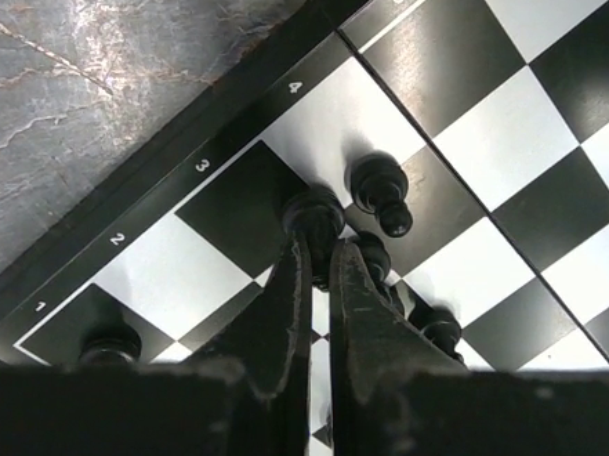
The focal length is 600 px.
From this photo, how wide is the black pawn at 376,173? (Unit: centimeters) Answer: 1.4 cm.
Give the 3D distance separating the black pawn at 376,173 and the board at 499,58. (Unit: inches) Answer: 1.7 in.
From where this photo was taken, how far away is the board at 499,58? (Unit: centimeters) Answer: 15.4 cm.
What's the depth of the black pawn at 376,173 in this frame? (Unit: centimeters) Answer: 15.8 cm.
